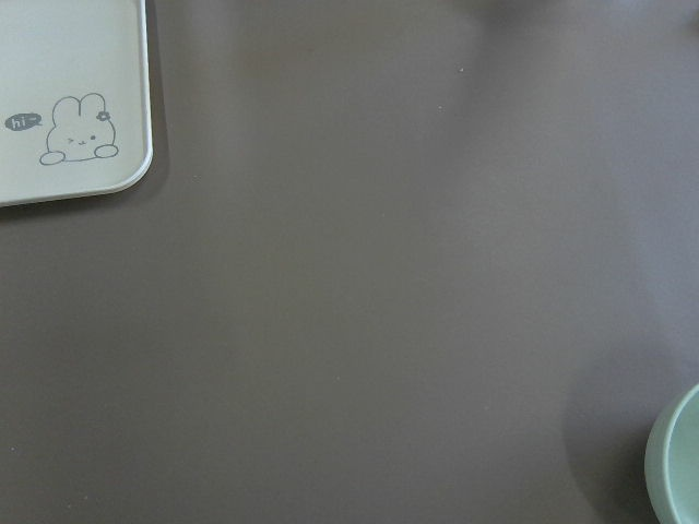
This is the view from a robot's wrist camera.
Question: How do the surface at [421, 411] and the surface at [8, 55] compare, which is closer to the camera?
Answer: The nearer one is the surface at [421, 411].

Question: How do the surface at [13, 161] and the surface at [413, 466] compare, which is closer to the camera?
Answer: The nearer one is the surface at [413, 466].

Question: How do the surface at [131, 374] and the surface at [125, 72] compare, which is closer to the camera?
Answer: The nearer one is the surface at [131, 374].

